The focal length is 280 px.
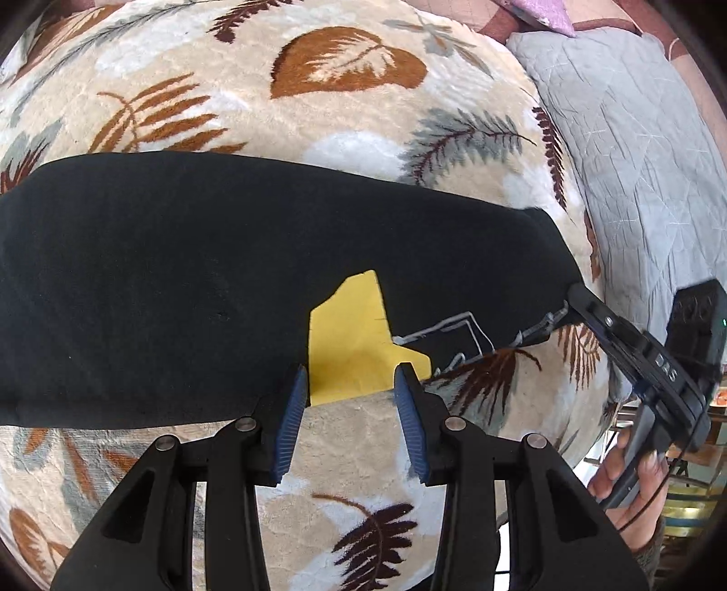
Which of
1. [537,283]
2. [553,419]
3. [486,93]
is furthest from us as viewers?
[486,93]

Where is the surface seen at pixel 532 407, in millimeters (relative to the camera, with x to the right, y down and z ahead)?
(150, 90, 182)

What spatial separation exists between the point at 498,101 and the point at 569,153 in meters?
0.169

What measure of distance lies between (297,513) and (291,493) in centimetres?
1.5

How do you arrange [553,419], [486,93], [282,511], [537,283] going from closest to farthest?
[282,511] → [537,283] → [553,419] → [486,93]

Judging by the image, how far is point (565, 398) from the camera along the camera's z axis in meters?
0.199

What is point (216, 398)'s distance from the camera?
108 millimetres

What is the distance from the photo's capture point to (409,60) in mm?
197

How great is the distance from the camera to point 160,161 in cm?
10.4

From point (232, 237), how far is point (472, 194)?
0.176m

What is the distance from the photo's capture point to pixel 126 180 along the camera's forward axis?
0.319 ft

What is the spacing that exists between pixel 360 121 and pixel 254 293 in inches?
5.46

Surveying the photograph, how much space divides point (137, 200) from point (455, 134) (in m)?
0.233

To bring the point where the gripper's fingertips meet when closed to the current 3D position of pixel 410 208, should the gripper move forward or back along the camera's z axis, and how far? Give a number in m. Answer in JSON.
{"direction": "forward", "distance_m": 0.020}

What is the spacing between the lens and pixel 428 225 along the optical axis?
0.152 meters

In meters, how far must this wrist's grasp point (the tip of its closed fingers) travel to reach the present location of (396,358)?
0.025

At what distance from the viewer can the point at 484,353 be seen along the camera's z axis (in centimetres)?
15.0

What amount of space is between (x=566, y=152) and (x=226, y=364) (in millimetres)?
493

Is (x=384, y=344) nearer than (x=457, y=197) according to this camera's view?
Yes

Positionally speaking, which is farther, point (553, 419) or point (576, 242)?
point (576, 242)

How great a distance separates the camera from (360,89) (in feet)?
0.555

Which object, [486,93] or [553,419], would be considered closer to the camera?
[553,419]

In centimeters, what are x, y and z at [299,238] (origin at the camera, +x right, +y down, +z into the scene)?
(-2.4, -2.8, 12.8)

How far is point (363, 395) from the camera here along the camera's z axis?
14.4 centimetres

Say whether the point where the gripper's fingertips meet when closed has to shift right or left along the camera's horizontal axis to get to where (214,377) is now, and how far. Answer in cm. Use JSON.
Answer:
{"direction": "left", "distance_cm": 5.9}

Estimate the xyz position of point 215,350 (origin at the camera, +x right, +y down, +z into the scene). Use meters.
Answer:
(-0.058, 0.023, 0.109)

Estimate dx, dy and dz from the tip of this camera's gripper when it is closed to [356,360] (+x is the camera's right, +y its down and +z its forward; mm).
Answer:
(3, -5, 1)
